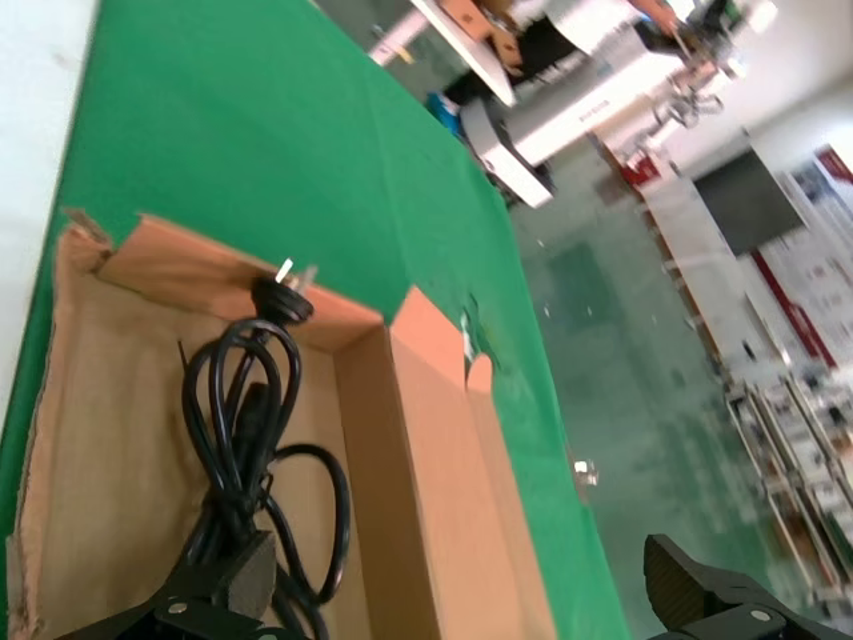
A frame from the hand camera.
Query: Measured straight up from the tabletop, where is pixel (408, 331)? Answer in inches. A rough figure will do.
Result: 2 inches.
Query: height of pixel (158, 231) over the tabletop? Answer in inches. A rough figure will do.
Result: 2 inches.
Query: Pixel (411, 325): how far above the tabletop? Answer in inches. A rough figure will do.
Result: 2 inches.
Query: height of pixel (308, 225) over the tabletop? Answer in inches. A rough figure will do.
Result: 0 inches.
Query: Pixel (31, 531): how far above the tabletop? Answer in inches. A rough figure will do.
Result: 2 inches.
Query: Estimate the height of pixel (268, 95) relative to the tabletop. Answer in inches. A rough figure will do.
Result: 0 inches.
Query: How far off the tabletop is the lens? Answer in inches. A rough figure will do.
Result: 10 inches.
